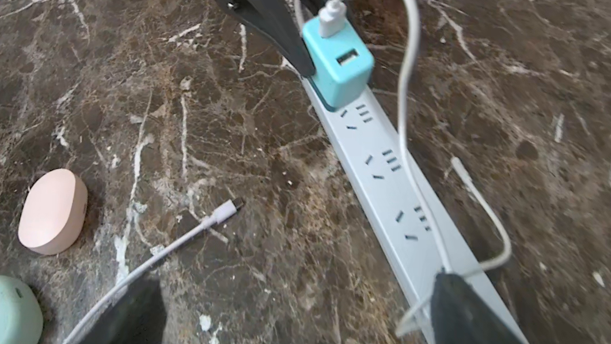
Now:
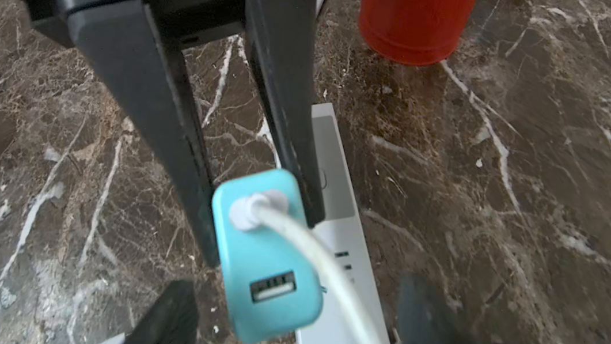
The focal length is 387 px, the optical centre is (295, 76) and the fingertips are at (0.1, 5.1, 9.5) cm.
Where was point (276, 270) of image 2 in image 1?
[346, 50]
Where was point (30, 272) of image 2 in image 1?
[150, 189]
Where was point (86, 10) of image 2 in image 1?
out of view
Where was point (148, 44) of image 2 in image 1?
out of view
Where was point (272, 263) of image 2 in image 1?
[343, 47]
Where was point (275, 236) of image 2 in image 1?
[341, 34]
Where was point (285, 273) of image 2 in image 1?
[351, 50]
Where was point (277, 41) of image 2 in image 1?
out of view
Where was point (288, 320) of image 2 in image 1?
[359, 69]
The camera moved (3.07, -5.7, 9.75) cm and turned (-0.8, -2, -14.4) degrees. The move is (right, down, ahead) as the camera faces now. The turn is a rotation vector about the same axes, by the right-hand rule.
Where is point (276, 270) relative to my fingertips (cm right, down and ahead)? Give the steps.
Same point in image 1: (346, 50)
Lens distortion: small
Corrected for the turn = (346, 50) rotated by (0.8, 2, 14.4) degrees = (365, 60)
Parallax in y = 60 - 270 = -210 px
Pixels from centre = 60 - 76 = -16 px
Depth = (focal length * move down - pixels from centre * move ahead) / parallax = (387 * (-5.7) - (-16) * 9.75) / (-210) = (-2205.9 - (-156)) / (-210) = -2049.9 / (-210) = 9.8 cm
Right of the camera ~ -0.5 cm
Down from the camera ~ 4.6 cm
From the fingertips = (right, down, depth) - fingertips = (-0.5, 4.6, 9.8) - (0.1, 5.1, 9.5) = (-0.6, -0.5, 0.3) cm
Would closing now pinch that exact spot? yes
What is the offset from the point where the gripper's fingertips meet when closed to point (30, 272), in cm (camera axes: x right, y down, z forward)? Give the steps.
Same point in image 1: (150, 189)
Lens distortion: small
Corrected for the turn = (150, 189) rotated by (0.8, 2, 14.4) degrees = (143, 145)
Parallax in y = 145 - 272 = -127 px
Pixels from centre = 145 - 76 = 69 px
Depth = (focal length * move down - pixels from centre * move ahead) / parallax = (387 * (-5.7) - 69 * 9.75) / (-127) = (-2205.9 - 672.75) / (-127) = -2878.65 / (-127) = 22.7 cm
Right of the camera ~ -15.6 cm
Down from the camera ~ 10.7 cm
From the fingertips = (right, down, depth) - fingertips = (-15.6, 10.7, 22.7) - (0.1, 5.1, 9.5) = (-15.7, 5.6, 13.2) cm
Would closing now pinch that exact spot? no
